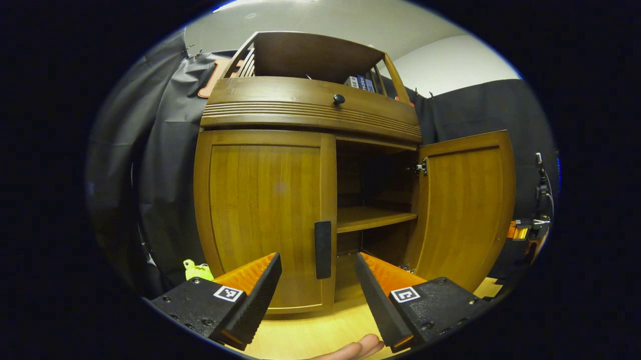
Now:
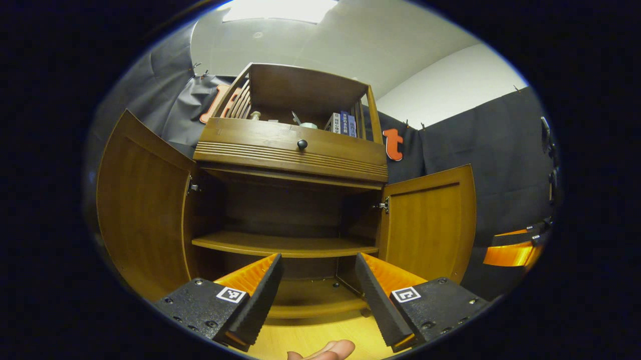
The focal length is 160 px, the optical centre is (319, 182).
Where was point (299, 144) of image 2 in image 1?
[335, 99]
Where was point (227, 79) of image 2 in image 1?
[225, 53]
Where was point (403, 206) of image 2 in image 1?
[443, 167]
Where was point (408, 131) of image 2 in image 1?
[418, 99]
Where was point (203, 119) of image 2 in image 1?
[202, 93]
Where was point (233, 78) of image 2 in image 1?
[233, 52]
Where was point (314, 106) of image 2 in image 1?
[325, 72]
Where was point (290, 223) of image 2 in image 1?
hidden
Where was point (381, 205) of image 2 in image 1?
[418, 166]
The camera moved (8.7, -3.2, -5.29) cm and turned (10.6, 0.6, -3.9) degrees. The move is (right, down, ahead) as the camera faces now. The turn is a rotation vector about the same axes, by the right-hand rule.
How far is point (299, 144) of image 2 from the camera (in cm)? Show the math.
Match in image 1: (335, 99)
Lens distortion: too large to triangulate
Depth ≈ 36.8 cm
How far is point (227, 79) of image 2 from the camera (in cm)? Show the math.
Match in image 1: (225, 53)
Lens distortion: too large to triangulate
Depth ≈ 65.4 cm
